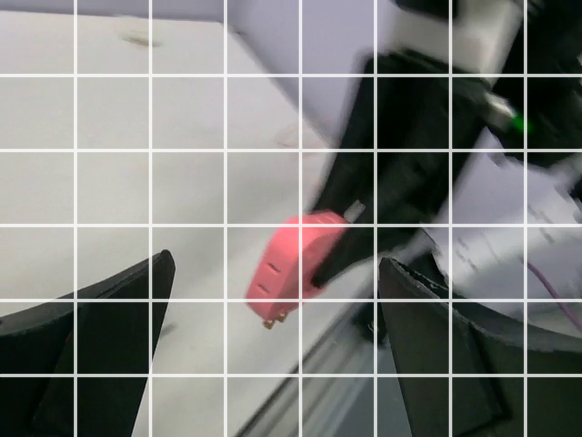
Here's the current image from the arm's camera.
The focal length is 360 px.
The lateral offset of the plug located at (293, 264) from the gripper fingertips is 0.7 cm right.
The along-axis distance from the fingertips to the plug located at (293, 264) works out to 1.1 cm.
